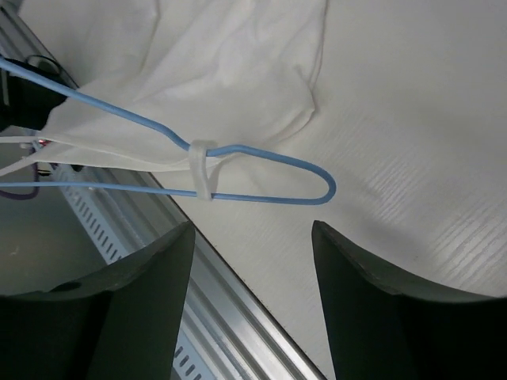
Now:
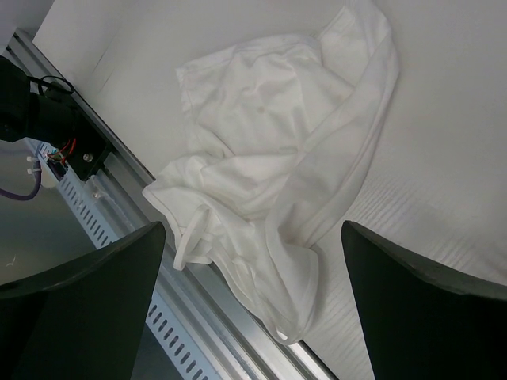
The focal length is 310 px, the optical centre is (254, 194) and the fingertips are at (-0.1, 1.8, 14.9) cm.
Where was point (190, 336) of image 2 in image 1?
[189, 341]
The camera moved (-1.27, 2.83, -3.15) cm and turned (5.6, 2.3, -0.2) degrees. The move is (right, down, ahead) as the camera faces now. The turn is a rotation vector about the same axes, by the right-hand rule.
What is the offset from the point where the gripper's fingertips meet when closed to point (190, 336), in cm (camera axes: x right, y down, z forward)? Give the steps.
Match in image 1: (189, 341)
Lens distortion: small
Without the rotation = (189, 341) rotated by (-5.6, -2.3, 0.2) degrees = (171, 381)
Parallax in y = 381 - 336 = 45 px
Pixels from centre = 381 - 194 = 187 px
Depth = (focal length * move down - pixels from centre * move ahead) / parallax = (310 * 2.83 - 187 * (-3.15)) / 45 = (877.3 - (-589.05)) / 45 = 1466.35 / 45 = 32.6 cm
Right of the camera = (x - centre x) * depth / focal length = (190 - 254) * 32.6 / 310 = -6.7 cm
Down from the camera = (y - centre y) * depth / focal length = (336 - 194) * 32.6 / 310 = 14.9 cm
Offset = (right, down, depth) - fingertips = (-6.7, 14.9, 32.6) - (-0.1, 1.8, 14.9) = (-6.6, 13.1, 17.7) cm
Between the fingers? no
